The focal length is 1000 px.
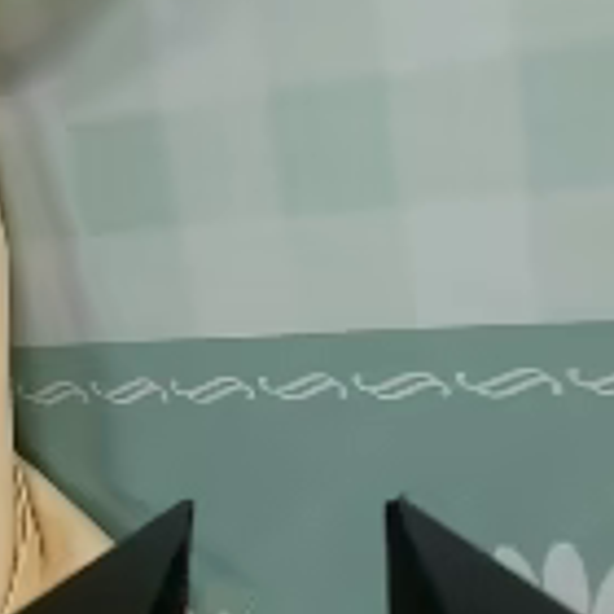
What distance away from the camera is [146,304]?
14.19 inches

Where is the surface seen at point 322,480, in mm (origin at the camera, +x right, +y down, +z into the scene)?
(5, 61, 350)

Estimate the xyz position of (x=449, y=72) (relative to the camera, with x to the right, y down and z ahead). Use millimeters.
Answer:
(42, -70, 302)

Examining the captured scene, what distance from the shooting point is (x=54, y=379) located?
38.3cm

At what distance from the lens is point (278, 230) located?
0.334 m

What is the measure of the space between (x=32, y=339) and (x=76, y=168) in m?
0.071

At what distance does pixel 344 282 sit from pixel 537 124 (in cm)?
7.9

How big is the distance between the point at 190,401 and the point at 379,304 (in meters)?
0.083

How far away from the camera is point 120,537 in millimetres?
388

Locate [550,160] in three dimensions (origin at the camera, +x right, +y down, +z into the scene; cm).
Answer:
(7.1, -4.3, 29.6)

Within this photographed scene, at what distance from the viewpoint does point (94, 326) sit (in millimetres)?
371

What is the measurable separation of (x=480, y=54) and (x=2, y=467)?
22.6cm

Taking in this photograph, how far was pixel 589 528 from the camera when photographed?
317 millimetres

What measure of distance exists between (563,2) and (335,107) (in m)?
0.074

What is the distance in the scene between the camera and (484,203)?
30.6 centimetres

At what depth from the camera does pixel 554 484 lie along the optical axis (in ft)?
1.043

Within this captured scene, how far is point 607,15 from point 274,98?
0.340 feet

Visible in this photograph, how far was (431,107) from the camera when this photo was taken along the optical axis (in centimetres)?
30.6
